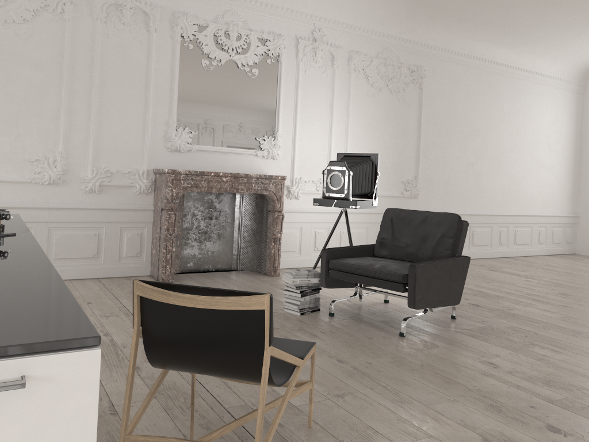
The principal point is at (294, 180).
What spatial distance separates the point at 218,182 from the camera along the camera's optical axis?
5.81 meters

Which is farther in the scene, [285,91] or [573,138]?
[573,138]

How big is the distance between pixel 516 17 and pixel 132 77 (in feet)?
18.6

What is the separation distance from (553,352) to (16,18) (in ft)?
18.7

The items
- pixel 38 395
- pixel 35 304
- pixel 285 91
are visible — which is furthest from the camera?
pixel 285 91

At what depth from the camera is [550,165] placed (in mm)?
9887

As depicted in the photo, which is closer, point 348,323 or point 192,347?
point 192,347

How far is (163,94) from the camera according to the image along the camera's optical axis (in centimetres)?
593

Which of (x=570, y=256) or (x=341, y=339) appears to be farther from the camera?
(x=570, y=256)

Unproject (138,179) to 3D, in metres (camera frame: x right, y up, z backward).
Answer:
(-1.77, 0.01, -5.78)

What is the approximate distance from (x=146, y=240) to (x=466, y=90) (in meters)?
5.82

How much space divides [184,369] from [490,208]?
8.00 metres

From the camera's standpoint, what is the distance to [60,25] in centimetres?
535

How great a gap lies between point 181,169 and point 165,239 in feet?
3.07

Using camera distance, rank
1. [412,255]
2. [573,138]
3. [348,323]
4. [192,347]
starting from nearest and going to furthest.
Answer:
[192,347] → [348,323] → [412,255] → [573,138]

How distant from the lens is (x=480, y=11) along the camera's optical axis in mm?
7475

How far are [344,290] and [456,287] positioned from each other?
1541mm

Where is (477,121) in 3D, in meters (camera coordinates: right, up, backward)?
(3.15, 1.02, -8.76)

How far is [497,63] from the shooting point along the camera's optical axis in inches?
353

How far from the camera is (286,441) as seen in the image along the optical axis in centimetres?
229

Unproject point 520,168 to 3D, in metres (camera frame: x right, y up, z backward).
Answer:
(4.18, 0.22, -9.41)

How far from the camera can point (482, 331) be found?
4.28 meters

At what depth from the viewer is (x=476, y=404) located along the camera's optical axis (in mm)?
2795
